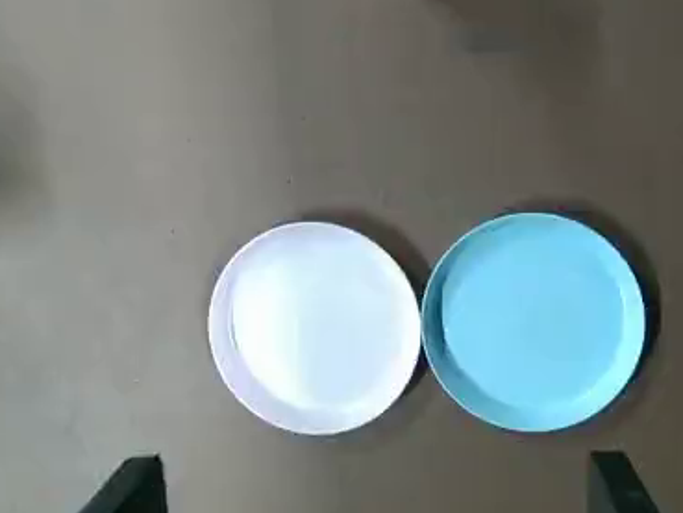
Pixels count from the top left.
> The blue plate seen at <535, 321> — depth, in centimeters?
~60.3 centimeters.
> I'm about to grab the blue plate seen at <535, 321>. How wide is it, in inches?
~7.3 inches.
